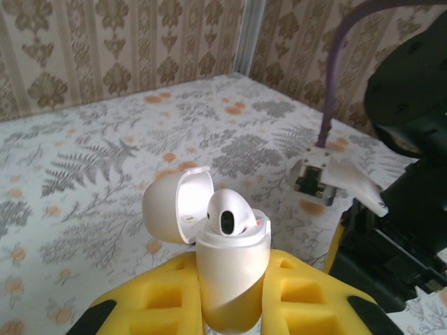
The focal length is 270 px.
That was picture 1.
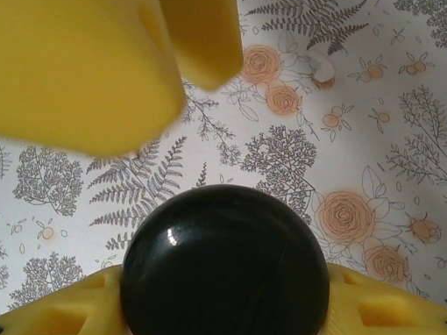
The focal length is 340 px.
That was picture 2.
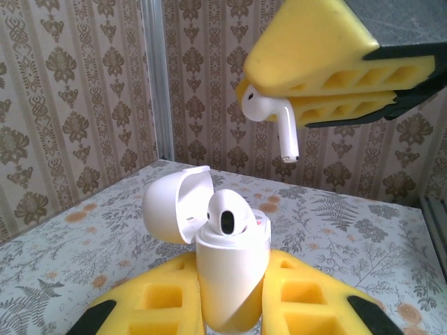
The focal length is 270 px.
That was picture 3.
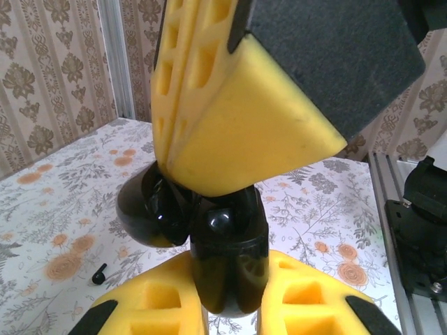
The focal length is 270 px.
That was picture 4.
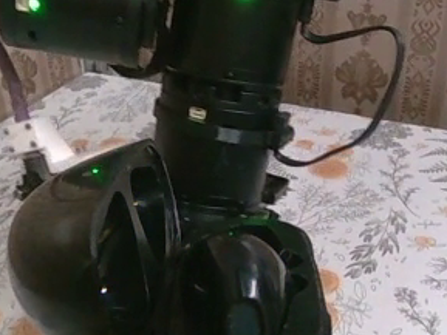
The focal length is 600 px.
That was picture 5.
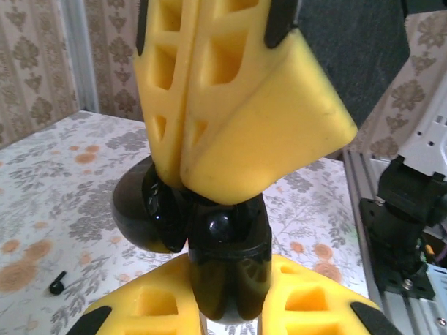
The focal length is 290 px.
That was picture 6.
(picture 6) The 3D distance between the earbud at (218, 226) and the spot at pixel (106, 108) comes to 34.6 inches.
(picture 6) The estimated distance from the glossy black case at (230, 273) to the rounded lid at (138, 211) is 1.0 inches.
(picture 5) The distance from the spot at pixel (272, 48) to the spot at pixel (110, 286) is 8.3 inches.
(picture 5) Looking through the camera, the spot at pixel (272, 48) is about 10.3 inches away.
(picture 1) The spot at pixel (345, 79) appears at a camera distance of 27.7 inches.
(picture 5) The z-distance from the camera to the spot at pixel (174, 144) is 10.8 inches.
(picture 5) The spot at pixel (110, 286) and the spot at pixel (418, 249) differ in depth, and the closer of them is the spot at pixel (110, 286).
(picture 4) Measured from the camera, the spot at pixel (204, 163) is 2.4 inches away.
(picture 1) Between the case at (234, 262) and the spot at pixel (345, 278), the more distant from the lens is the spot at pixel (345, 278).
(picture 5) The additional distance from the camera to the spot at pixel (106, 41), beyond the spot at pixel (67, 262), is 7.7 inches.
